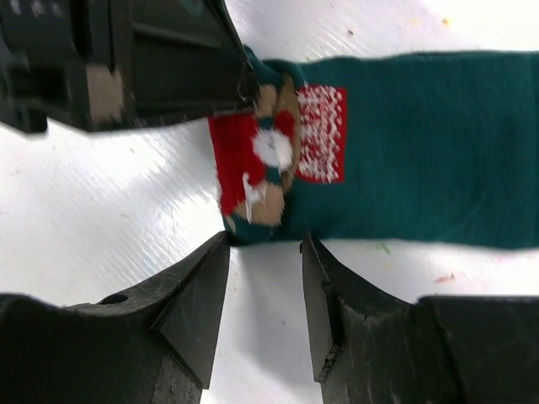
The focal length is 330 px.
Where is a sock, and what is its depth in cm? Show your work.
Position in the image: (413, 147)
Opposite edges: (373, 238), (375, 59)
Span in the image = √((375 - 373)² + (238 - 59)²) = 179 px
Actual span ≈ 8.0 cm
Depth = focal length · actual span / span in the image = 330 · 8.0 / 179 = 14.7 cm
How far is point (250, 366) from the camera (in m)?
0.163
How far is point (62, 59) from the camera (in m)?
0.056
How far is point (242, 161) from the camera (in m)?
0.142
